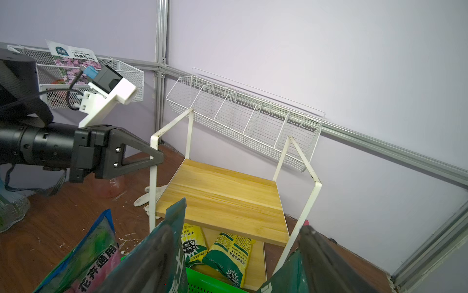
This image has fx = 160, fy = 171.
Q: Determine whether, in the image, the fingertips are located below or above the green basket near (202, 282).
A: Above.
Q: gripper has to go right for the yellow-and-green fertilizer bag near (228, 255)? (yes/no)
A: No.
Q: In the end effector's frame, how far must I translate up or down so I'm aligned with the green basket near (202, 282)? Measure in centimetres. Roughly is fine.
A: Down 30 centimetres.
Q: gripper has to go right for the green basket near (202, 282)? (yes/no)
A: No.
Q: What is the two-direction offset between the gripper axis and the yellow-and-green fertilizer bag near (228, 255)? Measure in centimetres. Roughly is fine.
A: Left 2 centimetres, then down 35 centimetres.
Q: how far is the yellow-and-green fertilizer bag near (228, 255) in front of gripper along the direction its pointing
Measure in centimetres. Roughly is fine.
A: Approx. 20 centimetres.
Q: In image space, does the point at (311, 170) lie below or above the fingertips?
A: Above.
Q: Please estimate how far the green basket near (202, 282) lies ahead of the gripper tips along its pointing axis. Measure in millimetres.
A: Approx. 117 millimetres.
